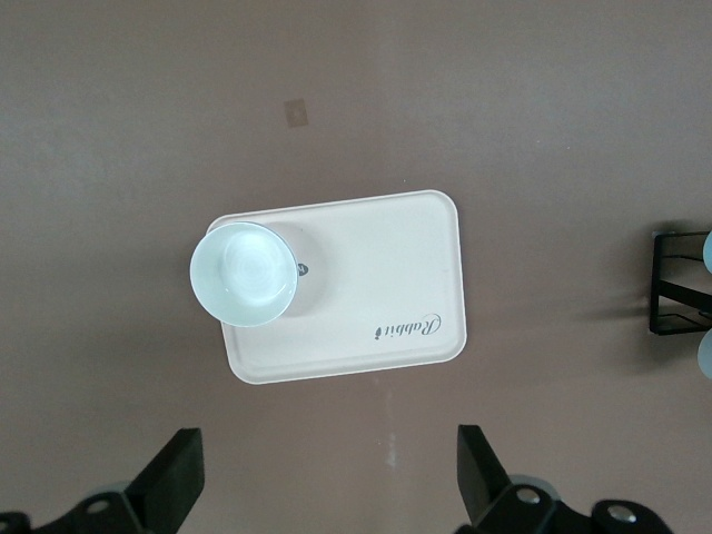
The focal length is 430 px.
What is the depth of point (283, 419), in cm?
57.8
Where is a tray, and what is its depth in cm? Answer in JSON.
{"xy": [378, 279], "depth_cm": 54.1}
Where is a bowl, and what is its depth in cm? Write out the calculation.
Position in the image: (246, 276)
Edge pixels: (190, 274), (297, 274)
Span in pixels = 297 − 190 = 107 px
True span ≈ 11.7 cm
Depth = focal length × true span / span in pixels = 430 × 11.7 / 107 = 47.0 cm
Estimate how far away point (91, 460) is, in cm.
58.5
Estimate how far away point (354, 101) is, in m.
0.498
